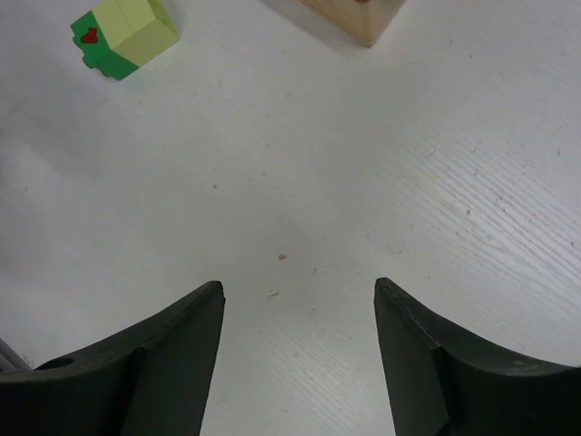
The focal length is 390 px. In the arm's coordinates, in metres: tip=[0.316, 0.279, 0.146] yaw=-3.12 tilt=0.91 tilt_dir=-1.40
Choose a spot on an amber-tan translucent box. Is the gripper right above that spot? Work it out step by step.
Amber-tan translucent box: pixel (360, 17)
Where the gripper would land: (338, 269)
Gap right in the image: about 0.021 m
Gap up in the image: about 0.145 m
Image right, in the arm's axes = (cos(yaw), sin(yaw)) = (cos(-3.12), sin(-3.12)) = (-1.000, -0.022)
Image up, in the arm's axes = (-sin(yaw), cos(yaw)) = (0.022, -1.000)
Move = gap right * image right + gap up * image up = 0.021 * (-1.000, -0.022) + 0.145 * (0.022, -1.000) = (-0.018, -0.145) m
New position = tip + move = (0.316, 0.279) + (-0.018, -0.145) = (0.298, 0.134) m
Length of the move = sqrt((-0.018)^2 + (-0.145)^2) = 0.146 m
Lined up (within 0.02 m)? 0.146 >= 0.02, so no
